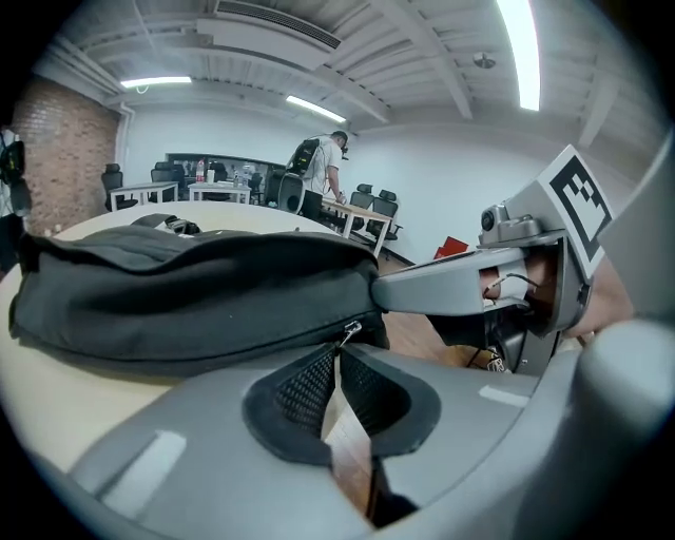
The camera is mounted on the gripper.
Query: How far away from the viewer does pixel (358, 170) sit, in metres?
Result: 3.572m
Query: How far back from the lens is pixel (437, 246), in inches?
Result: 94.6in
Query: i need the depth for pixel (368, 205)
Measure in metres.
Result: 2.729m
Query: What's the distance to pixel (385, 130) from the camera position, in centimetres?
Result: 274.4cm
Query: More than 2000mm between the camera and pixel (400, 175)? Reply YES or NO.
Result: YES
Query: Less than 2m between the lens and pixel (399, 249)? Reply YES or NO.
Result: NO
